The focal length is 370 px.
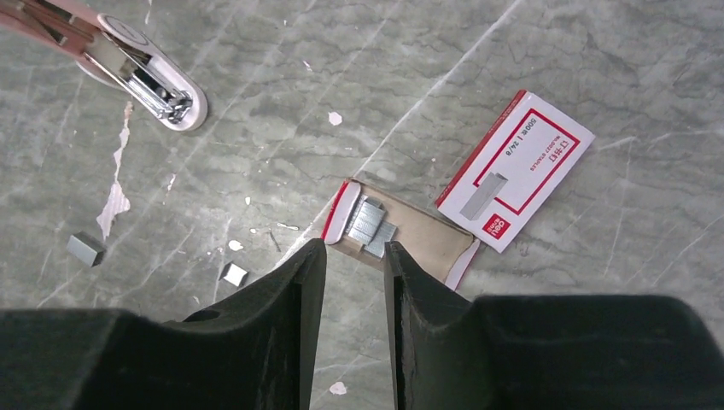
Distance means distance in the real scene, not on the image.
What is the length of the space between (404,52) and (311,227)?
10.4 centimetres

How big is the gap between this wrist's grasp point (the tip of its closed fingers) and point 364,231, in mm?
48

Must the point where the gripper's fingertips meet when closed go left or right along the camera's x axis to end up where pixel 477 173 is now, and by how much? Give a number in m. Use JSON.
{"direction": "right", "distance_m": 0.057}

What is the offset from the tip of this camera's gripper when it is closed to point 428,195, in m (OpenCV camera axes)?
(0.037, -0.023, 0.044)

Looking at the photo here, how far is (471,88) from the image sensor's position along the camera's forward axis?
18.0 centimetres

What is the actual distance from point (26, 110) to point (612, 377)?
306 mm

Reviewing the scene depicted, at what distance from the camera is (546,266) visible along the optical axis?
191mm

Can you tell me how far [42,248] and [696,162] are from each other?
37.7cm

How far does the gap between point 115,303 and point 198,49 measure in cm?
17.1

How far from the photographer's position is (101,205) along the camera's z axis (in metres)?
0.227

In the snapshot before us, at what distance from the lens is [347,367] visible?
0.725 feet

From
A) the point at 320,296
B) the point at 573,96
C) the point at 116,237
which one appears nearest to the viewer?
the point at 320,296

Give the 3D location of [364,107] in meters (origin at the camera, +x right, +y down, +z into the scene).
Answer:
(-0.002, -0.049, 0.190)

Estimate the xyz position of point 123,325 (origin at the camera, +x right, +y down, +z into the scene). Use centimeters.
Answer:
(-2.3, 1.1, 3.4)

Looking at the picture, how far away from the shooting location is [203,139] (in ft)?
0.681

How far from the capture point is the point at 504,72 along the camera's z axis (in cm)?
17.6

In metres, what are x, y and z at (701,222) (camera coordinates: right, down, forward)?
(0.159, 0.009, 0.175)

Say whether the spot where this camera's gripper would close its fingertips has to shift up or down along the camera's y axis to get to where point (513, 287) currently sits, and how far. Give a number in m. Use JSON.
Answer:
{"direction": "down", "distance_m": 0.026}

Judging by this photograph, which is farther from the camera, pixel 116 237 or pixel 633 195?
pixel 116 237

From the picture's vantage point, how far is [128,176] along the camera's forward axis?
22.0 cm

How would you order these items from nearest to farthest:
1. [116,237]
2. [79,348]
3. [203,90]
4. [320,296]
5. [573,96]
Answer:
[79,348] < [320,296] < [573,96] < [203,90] < [116,237]

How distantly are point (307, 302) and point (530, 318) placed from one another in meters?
0.085

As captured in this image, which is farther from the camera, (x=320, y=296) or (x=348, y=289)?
(x=348, y=289)

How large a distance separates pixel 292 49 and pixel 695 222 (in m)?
0.215

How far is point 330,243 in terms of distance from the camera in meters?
0.200

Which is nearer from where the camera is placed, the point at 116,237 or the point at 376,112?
the point at 376,112

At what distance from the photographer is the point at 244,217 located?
0.698 feet
